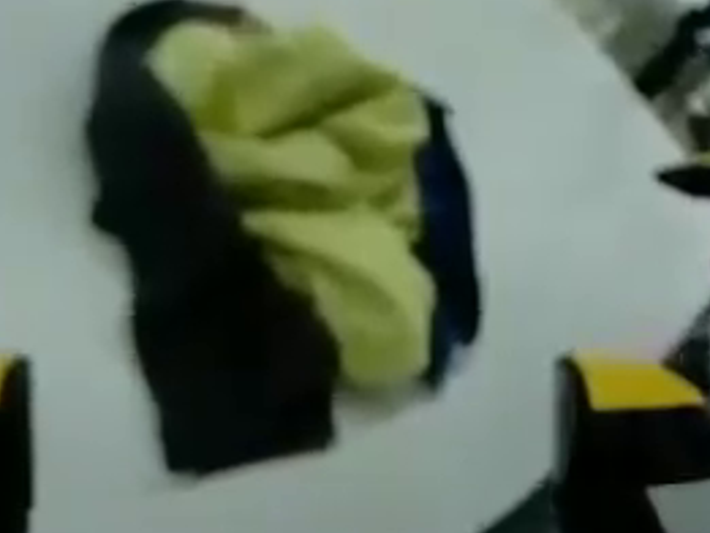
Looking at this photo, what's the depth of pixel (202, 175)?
About 11.0 inches
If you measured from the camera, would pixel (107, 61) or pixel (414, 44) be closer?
Pixel (107, 61)
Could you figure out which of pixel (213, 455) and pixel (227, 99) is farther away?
Pixel (227, 99)
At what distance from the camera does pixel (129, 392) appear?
About 9.8 inches
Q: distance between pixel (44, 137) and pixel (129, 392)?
About 6.0 inches
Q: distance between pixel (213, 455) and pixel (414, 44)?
About 17.2 inches
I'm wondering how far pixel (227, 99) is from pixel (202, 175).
About 2.5 inches
